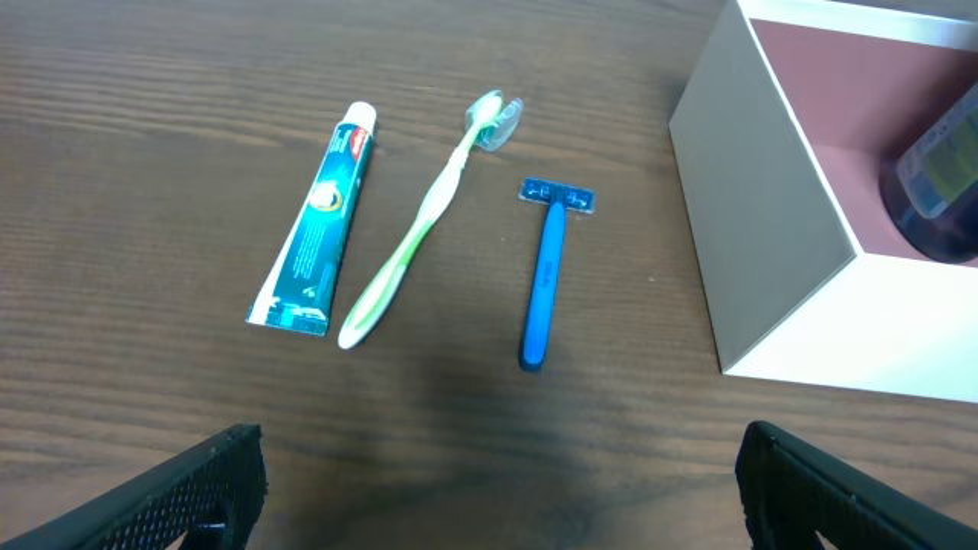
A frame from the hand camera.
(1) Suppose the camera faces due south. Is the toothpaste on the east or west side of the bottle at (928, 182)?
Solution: east
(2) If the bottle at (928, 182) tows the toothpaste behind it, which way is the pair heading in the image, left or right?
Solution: right
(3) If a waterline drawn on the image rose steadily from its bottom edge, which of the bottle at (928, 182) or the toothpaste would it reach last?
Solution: the bottle
